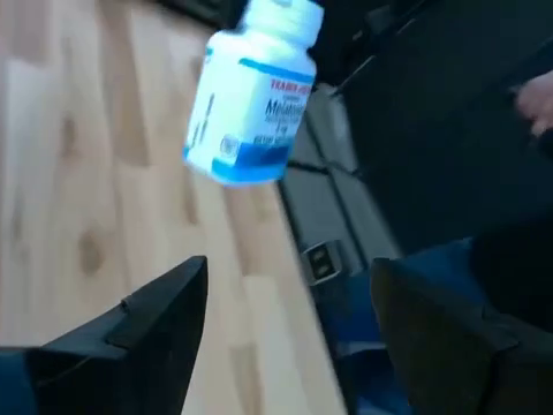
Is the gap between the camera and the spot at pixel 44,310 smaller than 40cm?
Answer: Yes
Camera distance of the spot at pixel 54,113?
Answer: 34.7cm
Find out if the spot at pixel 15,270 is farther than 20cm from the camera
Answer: Yes
